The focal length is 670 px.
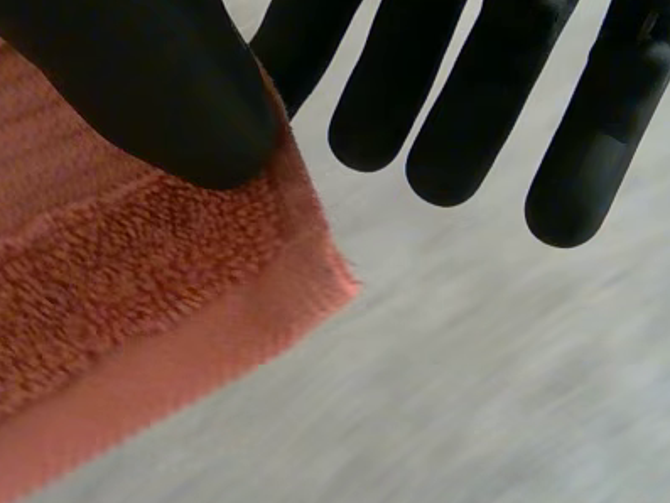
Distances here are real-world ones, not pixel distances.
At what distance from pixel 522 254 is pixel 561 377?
115mm

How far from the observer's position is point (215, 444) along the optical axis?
483mm

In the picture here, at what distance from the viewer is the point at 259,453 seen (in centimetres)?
49.4

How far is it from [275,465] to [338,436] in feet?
0.169

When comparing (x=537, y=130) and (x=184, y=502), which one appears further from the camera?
(x=537, y=130)

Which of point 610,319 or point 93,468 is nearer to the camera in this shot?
point 93,468

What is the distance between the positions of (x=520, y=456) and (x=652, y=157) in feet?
1.032

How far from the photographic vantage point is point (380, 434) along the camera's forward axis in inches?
20.72

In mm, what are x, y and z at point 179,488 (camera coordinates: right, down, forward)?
(-107, 164, 472)

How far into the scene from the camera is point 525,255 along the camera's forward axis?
1.896ft

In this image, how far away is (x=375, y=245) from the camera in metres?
0.532

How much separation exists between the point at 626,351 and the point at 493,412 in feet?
0.495

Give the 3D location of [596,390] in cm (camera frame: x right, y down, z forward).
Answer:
(23.6, 12.5, 59.5)

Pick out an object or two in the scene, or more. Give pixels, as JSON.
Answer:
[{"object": "towel", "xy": [14, 314]}]

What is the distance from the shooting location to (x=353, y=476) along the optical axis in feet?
1.698

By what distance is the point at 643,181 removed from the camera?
629 millimetres

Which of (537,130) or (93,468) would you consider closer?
(93,468)

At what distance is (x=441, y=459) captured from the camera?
543 mm
